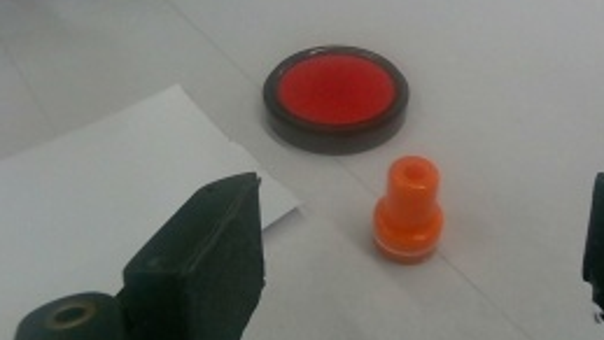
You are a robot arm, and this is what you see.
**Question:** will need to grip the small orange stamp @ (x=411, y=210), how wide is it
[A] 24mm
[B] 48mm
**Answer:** A

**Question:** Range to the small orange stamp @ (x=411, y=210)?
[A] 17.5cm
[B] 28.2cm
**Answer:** A

